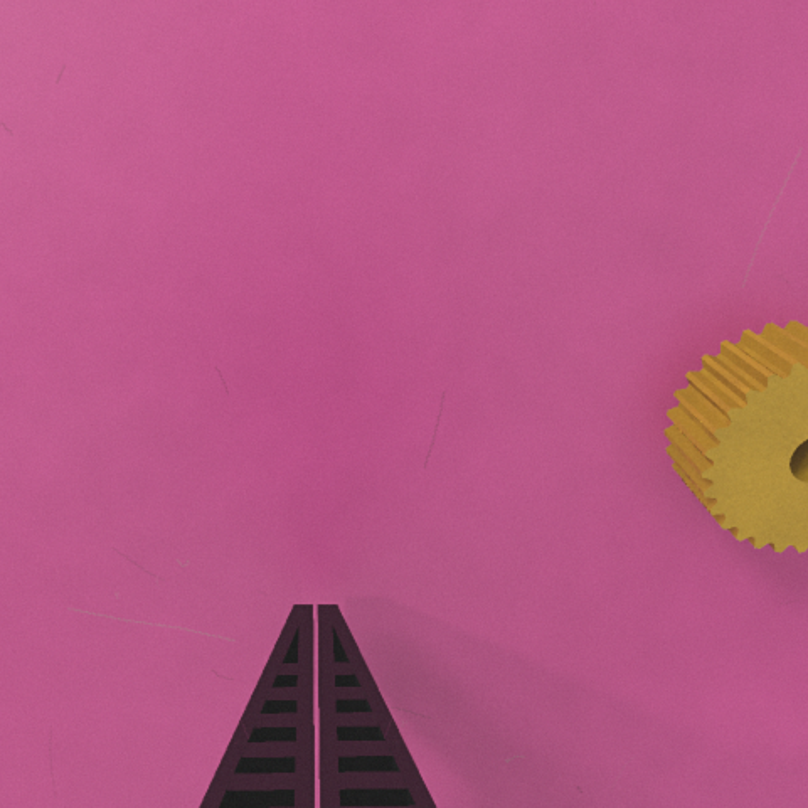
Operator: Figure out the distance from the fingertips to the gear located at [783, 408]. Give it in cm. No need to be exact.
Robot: 9 cm
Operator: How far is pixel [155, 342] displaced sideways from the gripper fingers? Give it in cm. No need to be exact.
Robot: left 3 cm
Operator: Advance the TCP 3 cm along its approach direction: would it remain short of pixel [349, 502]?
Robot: no
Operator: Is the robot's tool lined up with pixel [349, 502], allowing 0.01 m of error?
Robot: no
